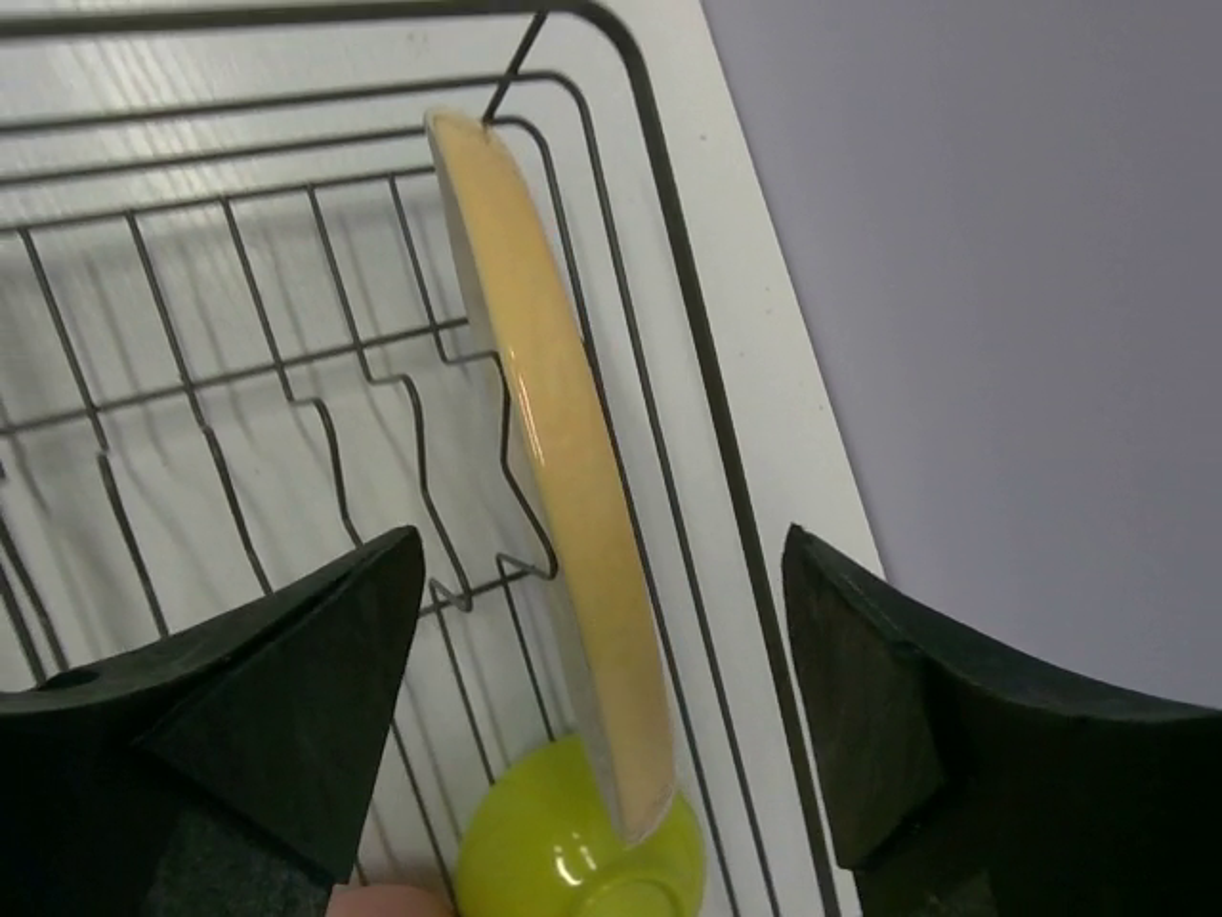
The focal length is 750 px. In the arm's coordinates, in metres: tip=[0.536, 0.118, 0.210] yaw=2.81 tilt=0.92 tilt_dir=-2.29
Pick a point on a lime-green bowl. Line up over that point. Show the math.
Lime-green bowl: pixel (545, 854)
Going straight down, the gripper lands at: (599, 547)
Gap right in the image ≈ 0.035 m (measured parallel to the ground, though from here the point appears left of the landing spot)
Gap up in the image ≈ -0.142 m
Image right, in the arm's axes = (cos(yaw), sin(yaw)) = (cos(2.81), sin(2.81)) = (-0.946, 0.326)
Image up, in the arm's axes = (-sin(yaw), cos(yaw)) = (-0.326, -0.946)
Move = gap right × image right + gap up × image up = 0.035 × (-0.946, 0.326) + (-0.142) × (-0.326, -0.946) = (0.013, 0.146) m
Target = tip + move = (0.536, 0.118) + (0.013, 0.146) = (0.549, 0.264) m
Length of the move = √(0.013² + 0.146²) = 0.147 m
Lined up before moving (within 0.02 m)? 0.147 ≥ 0.02, so no
